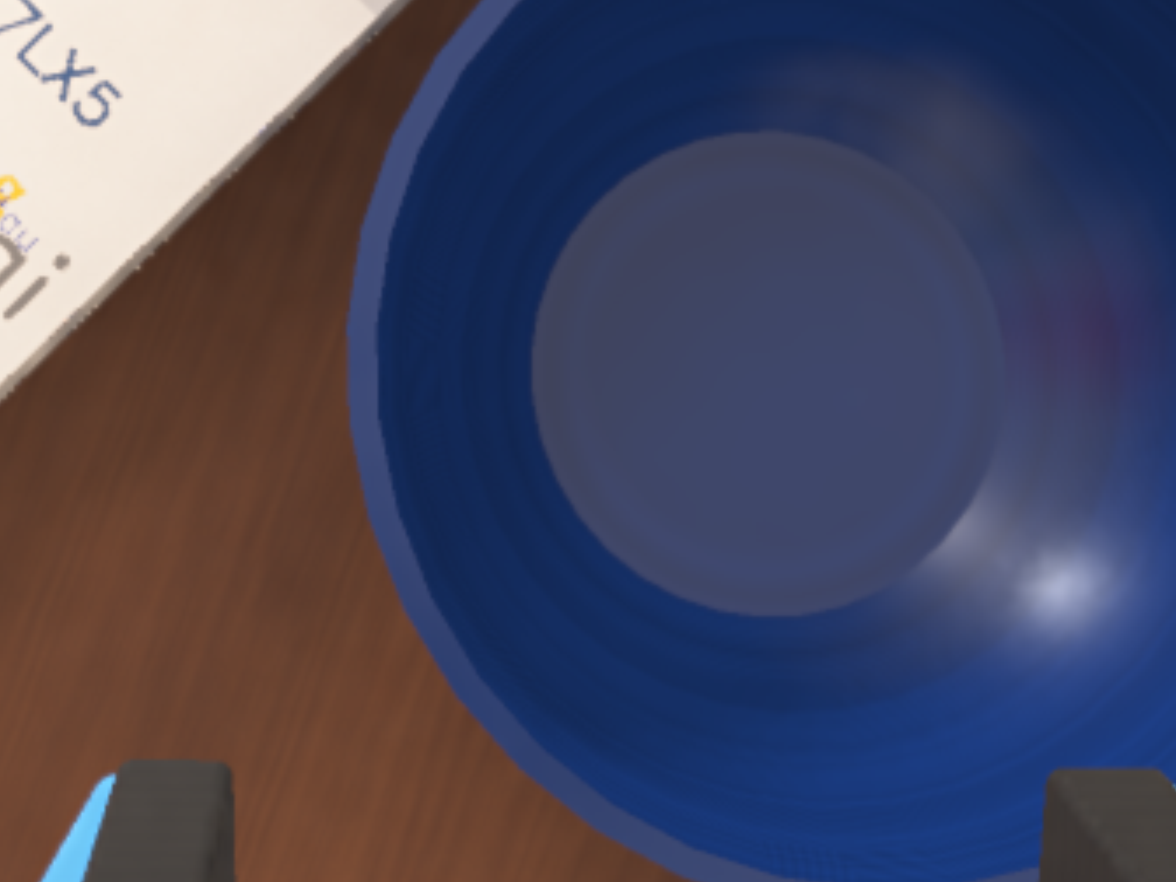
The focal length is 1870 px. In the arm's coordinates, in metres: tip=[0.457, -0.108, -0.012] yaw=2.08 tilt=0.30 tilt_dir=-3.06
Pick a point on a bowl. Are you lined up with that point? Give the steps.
Bowl: pixel (873, 365)
Where the gripper would land: (528, 744)
Error right in the image ≈ 0.052 m
Error up in the image ≈ 0.040 m
Image right, in the arm's axes = (cos(yaw), sin(yaw)) = (cos(2.08), sin(2.08)) = (-0.487, 0.873)
Image up, in the arm's axes = (-sin(yaw), cos(yaw)) = (-0.873, -0.487)
Move = error right × image right + error up × image up = 0.052 × (-0.487, 0.873) + 0.040 × (-0.873, -0.487) = (-0.060, 0.026) m
New position = tip + move = (0.457, -0.108) + (-0.060, 0.026) = (0.397, -0.082) m
Distance to move = √((-0.060)² + 0.026²) = 0.065 m
Lined up (within 0.02 m)? 0.065 ≥ 0.02, so no
